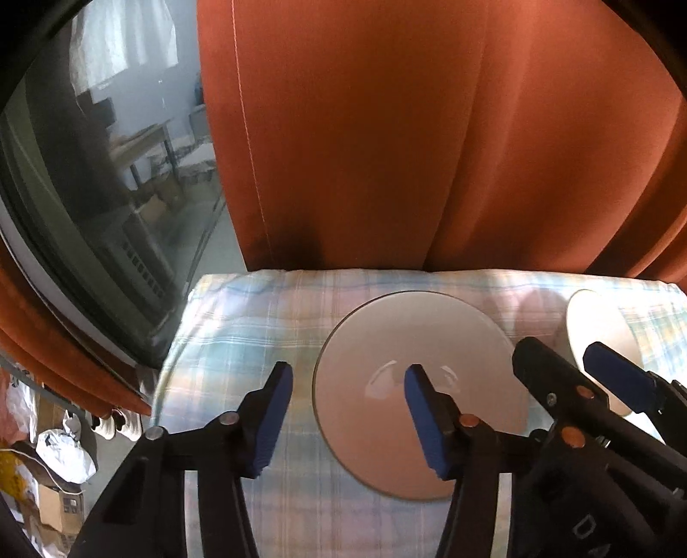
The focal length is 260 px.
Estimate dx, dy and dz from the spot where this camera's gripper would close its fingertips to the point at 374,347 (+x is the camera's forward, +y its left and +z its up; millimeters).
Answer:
(28, -18, 5)

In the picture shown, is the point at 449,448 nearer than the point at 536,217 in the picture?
Yes

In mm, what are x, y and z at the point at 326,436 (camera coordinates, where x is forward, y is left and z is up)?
(112, 9, -65)

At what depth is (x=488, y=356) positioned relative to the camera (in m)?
0.15

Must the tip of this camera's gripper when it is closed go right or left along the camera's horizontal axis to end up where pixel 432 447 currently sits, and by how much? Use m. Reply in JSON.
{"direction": "right", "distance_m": 0.028}

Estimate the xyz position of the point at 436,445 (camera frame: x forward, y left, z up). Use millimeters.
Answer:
(69, -28, -45)

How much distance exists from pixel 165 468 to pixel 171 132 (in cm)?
204.9

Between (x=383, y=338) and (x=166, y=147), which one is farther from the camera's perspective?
(x=166, y=147)

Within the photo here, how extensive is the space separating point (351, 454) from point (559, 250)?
1.109 ft

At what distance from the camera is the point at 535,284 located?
250 mm

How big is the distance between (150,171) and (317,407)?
2129 millimetres

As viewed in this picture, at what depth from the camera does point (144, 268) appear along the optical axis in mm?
971

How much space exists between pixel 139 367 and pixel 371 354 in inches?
44.65

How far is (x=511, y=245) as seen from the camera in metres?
0.25

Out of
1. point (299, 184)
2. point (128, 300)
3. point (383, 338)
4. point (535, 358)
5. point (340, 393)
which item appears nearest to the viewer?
point (535, 358)

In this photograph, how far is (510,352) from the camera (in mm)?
135

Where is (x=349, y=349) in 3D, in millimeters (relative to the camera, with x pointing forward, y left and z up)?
(149, -2, -29)

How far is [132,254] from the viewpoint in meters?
0.89

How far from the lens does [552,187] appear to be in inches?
7.09

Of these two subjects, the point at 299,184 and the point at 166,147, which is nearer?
the point at 299,184

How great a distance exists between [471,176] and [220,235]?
55.10 inches

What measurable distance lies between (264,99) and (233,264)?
1.17 metres

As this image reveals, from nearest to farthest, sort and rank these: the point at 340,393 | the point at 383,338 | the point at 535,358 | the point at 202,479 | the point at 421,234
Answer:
the point at 202,479, the point at 535,358, the point at 340,393, the point at 383,338, the point at 421,234

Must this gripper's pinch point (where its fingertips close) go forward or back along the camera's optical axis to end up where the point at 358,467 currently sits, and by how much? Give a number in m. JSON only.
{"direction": "back", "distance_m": 0.025}

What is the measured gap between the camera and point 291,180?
7.91 inches

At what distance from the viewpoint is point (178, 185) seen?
52.18 inches

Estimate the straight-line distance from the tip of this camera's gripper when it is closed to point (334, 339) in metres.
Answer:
0.02
